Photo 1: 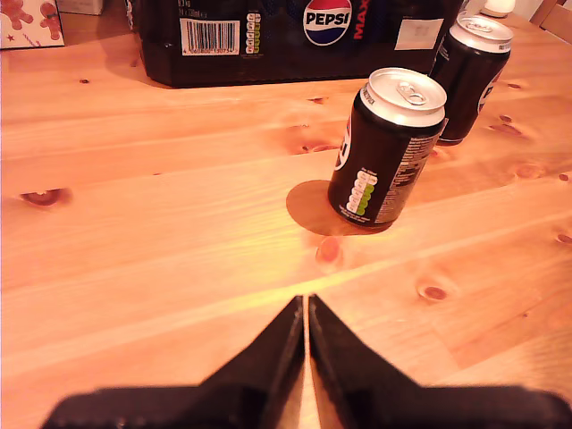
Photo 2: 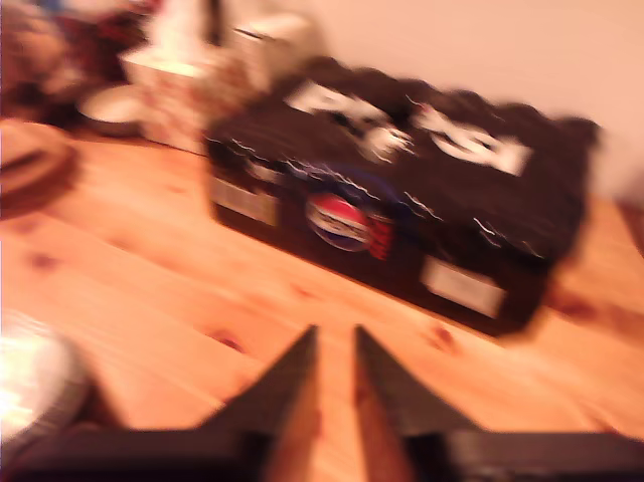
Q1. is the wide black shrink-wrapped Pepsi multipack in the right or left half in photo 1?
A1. Left.

